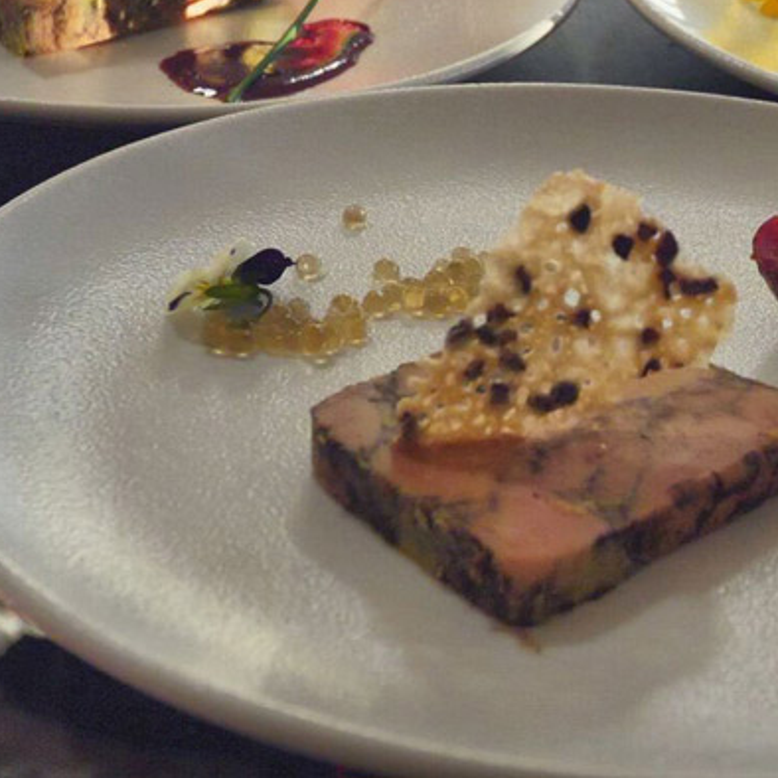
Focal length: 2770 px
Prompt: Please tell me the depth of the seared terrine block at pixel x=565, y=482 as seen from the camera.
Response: 46.6 cm.

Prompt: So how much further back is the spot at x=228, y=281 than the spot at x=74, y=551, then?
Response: 7.5 cm.

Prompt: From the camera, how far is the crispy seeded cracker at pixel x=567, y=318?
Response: 47.4 cm.

